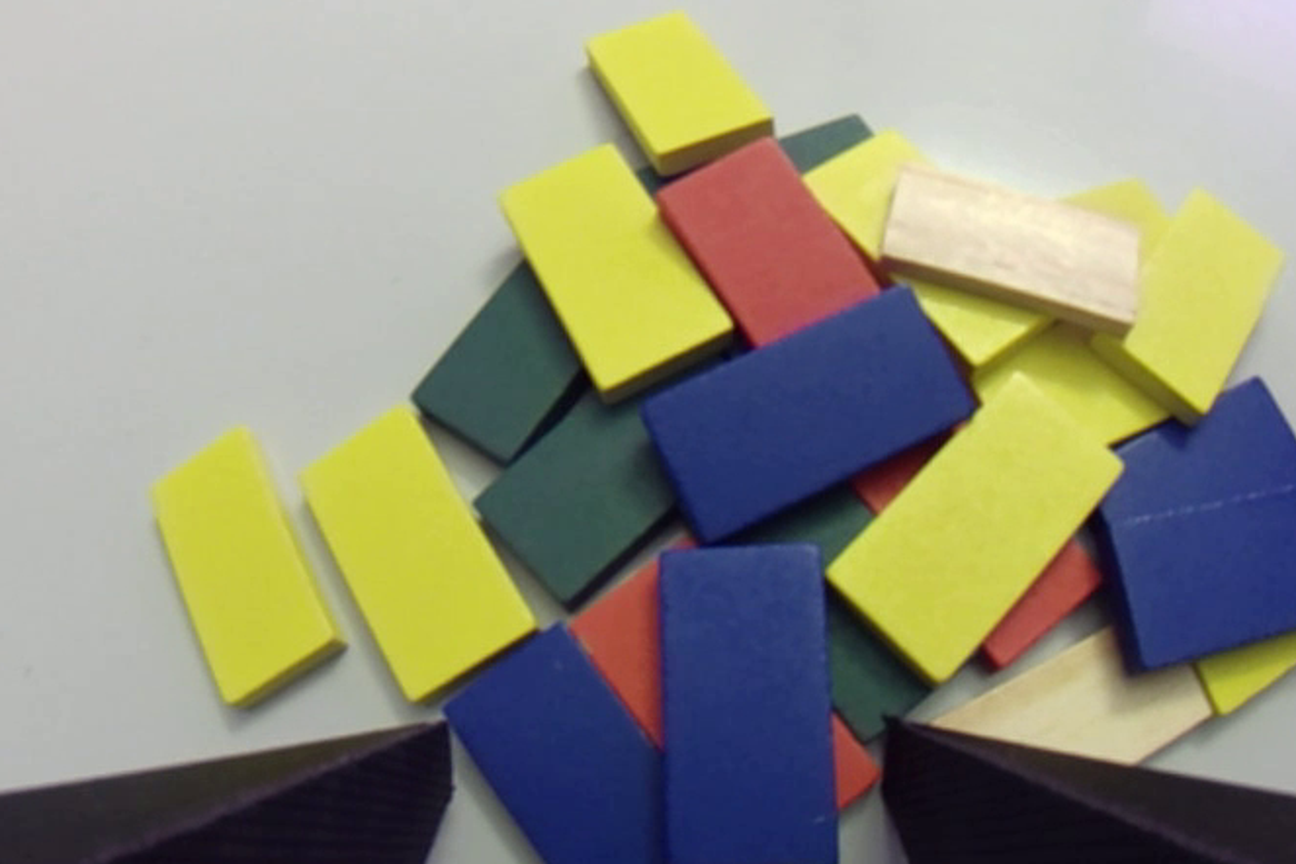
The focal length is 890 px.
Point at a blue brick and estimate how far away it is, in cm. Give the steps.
Location: (745, 704)
Edges: (662, 714), (829, 706)
Apparent size = sqrt((829 - 662)^2 + (714 - 706)^2) = 167 px
Actual size ≈ 2.1 cm
Depth = focal length * actual size / apparent size = 890 * 2.1 / 167 = 11.2 cm
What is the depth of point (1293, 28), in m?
0.153
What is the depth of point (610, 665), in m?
0.118
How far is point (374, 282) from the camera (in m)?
0.147
